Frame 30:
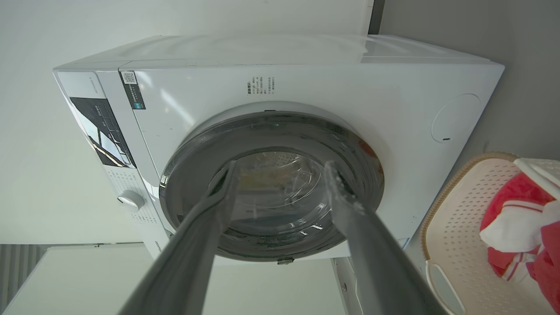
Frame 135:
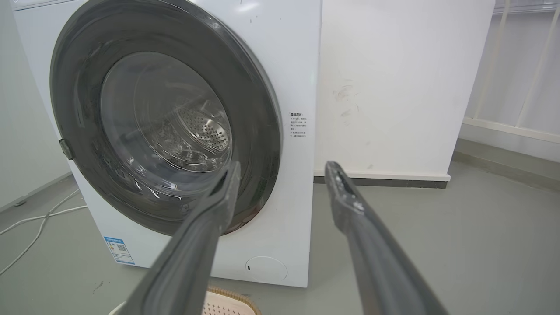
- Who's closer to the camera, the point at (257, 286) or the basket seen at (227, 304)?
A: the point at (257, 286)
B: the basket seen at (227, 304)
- B
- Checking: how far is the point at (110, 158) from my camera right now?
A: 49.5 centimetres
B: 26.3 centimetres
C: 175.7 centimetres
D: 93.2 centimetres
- A
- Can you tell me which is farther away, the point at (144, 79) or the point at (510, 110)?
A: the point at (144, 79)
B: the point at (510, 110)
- B
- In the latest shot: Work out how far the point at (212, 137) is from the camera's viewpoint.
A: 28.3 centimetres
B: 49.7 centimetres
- B
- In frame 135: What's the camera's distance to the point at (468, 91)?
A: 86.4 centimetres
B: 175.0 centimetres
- A
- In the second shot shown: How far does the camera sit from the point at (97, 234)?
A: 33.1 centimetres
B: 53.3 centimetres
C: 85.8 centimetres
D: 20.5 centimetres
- C
